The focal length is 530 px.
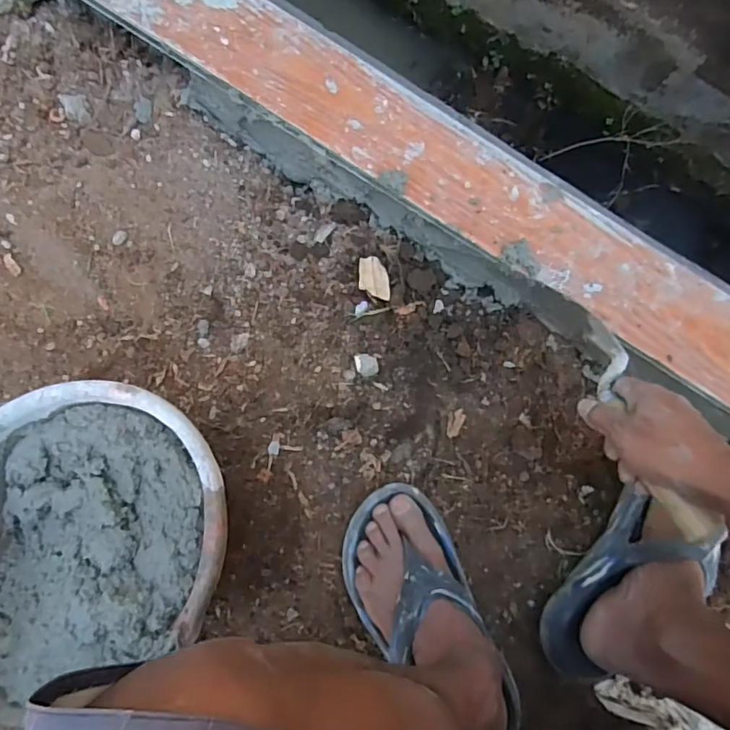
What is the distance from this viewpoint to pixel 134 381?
0.57m

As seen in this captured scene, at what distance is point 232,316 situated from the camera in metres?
0.58

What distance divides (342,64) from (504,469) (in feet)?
1.52

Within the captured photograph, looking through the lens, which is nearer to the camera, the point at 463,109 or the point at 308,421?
the point at 308,421

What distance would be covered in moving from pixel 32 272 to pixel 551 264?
0.56 meters

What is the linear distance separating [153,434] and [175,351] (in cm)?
16.9

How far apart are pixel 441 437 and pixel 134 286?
0.38m

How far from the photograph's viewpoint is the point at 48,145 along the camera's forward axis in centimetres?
59.5

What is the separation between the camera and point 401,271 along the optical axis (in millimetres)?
594

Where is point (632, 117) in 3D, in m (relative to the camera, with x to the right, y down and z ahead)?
(0.553, -0.513, 1.101)

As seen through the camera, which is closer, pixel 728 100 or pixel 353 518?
pixel 353 518

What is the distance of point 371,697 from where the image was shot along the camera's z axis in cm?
25.9

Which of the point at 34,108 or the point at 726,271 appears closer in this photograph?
the point at 34,108

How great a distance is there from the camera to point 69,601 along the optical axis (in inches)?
15.88

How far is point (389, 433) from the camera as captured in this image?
58.5 cm

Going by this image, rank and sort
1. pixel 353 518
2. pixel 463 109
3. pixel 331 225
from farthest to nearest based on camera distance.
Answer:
pixel 463 109
pixel 331 225
pixel 353 518

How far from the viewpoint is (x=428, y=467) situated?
583mm

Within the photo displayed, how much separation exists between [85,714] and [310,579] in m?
0.40

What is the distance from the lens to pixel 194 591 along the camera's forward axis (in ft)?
1.30

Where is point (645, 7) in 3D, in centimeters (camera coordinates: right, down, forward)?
(48.3, -61.6, 91.6)

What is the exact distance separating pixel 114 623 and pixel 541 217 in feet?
1.71

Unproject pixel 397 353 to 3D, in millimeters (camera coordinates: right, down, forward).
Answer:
(36, -13, 598)

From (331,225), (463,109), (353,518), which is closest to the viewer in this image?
(353,518)
